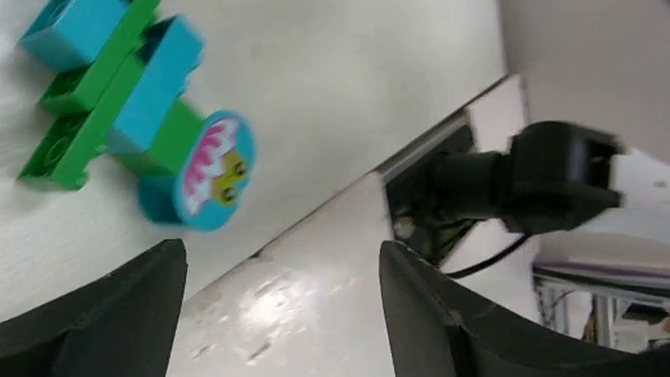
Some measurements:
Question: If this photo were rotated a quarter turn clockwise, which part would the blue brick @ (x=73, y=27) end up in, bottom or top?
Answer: top

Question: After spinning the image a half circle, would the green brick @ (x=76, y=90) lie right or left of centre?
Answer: right

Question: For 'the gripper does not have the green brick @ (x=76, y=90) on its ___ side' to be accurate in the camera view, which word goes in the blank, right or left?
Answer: right

